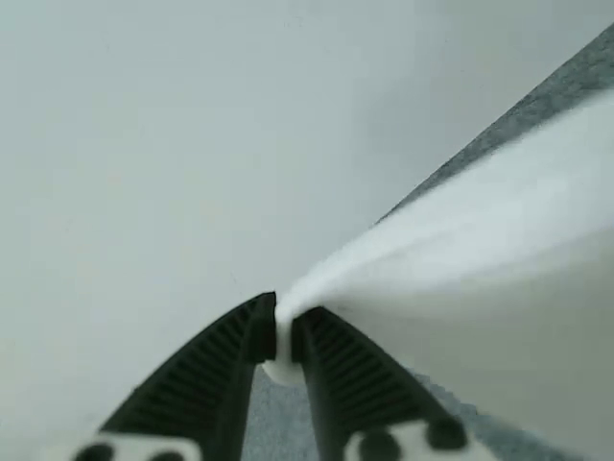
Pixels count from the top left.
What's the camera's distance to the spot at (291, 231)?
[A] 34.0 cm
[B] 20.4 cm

[A] 34.0 cm

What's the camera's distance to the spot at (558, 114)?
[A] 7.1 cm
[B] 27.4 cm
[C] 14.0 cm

[B] 27.4 cm

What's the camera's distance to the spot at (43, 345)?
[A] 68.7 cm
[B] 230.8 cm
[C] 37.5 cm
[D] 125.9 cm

[C] 37.5 cm

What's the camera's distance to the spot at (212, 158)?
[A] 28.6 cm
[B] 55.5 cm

[A] 28.6 cm

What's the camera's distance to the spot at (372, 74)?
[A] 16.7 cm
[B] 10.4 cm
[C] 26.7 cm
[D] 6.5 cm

[C] 26.7 cm

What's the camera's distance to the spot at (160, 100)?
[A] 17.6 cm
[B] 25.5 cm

[B] 25.5 cm

